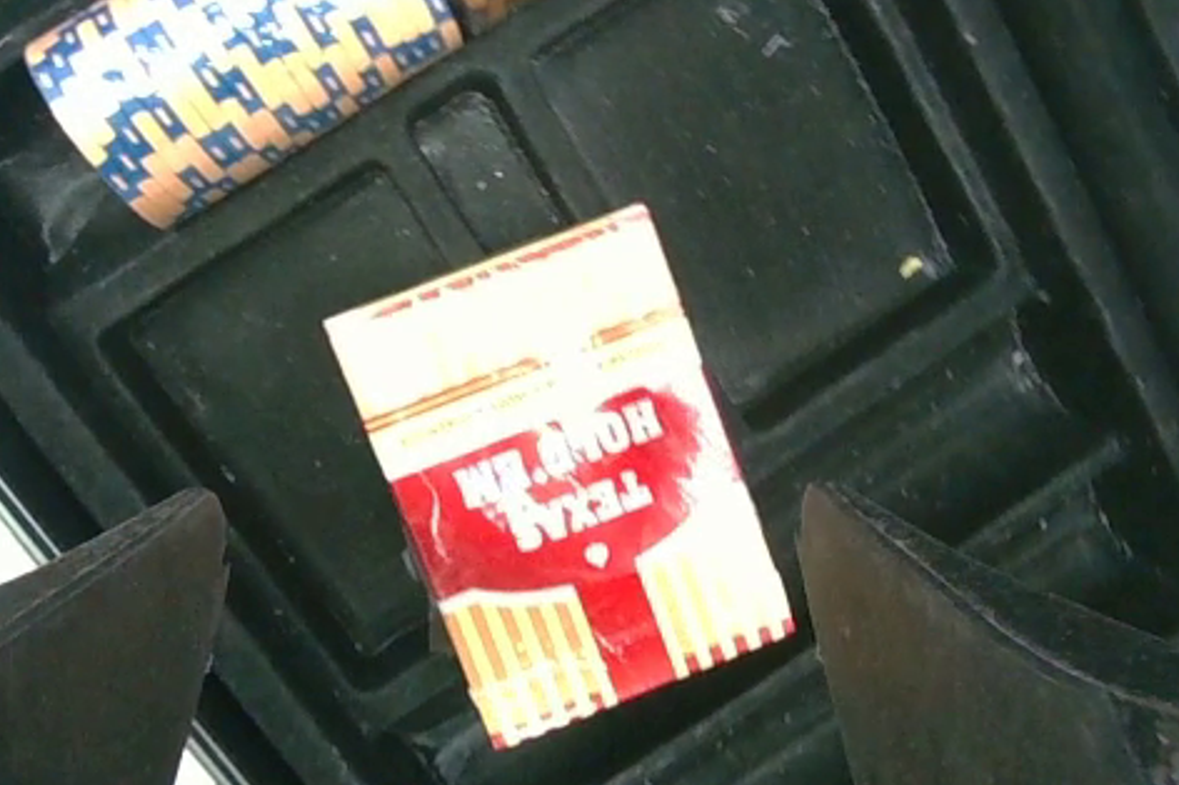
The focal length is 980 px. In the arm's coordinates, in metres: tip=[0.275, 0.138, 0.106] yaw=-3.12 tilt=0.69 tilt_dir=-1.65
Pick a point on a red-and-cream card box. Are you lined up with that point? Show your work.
Red-and-cream card box: pixel (533, 398)
Spot straight below the gripper: (504, 445)
Gap right in the picture ≈ 0.006 m
Gap up in the picture ≈ 0.008 m
Picture right, in the arm's axes = (cos(yaw), sin(yaw)) = (cos(-3.12), sin(-3.12)) = (-1.000, -0.022)
Picture up, in the arm's axes = (-sin(yaw), cos(yaw)) = (0.022, -1.000)
Move = gap right · picture right + gap up · picture up = 0.006 · (-1.000, -0.022) + 0.008 · (0.022, -1.000) = (-0.006, -0.008) m
Target = tip + move = (0.275, 0.138) + (-0.006, -0.008) = (0.269, 0.130) m
Length of the move = √((-0.006)² + (-0.008)²) = 0.010 m
Lined up (within 0.02 m)? 0.010 < 0.02, so yes
